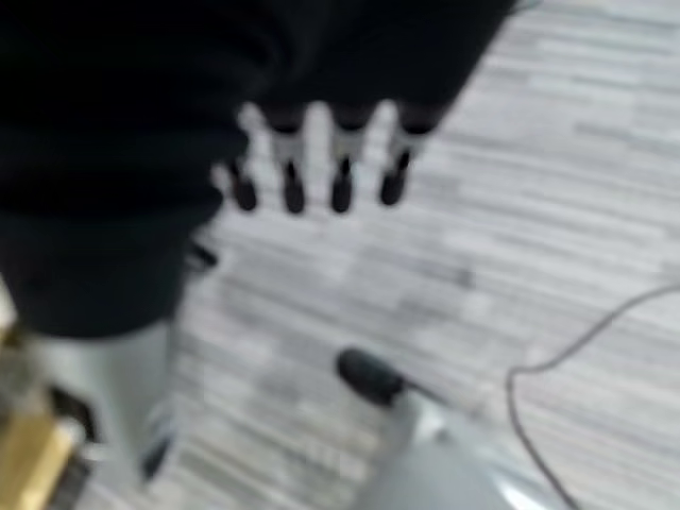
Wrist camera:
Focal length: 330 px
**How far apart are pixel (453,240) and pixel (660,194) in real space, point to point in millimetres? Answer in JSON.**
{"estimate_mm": 386}

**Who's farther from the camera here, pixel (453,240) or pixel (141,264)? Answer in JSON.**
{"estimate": "pixel (453,240)"}

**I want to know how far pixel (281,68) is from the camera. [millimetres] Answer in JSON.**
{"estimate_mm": 70}

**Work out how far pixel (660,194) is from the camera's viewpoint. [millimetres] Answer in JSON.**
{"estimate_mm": 624}

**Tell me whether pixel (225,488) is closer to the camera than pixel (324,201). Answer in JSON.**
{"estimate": true}

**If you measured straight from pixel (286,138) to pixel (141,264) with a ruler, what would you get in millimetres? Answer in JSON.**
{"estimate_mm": 75}

